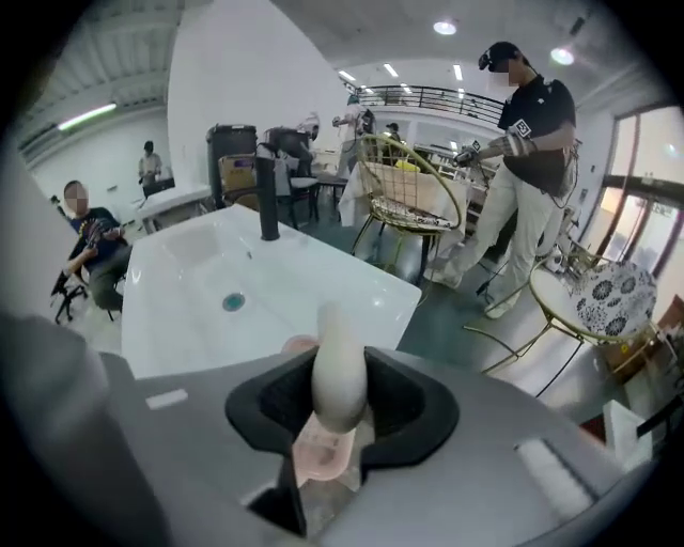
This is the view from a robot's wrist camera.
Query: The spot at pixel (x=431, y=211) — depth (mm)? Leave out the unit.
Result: 697
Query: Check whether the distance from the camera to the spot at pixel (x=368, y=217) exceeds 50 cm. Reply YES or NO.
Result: YES
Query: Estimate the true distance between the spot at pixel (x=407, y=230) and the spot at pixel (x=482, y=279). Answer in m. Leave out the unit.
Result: 1.146
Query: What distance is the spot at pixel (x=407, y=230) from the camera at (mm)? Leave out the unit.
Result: 632
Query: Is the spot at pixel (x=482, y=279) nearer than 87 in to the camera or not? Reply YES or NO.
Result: YES
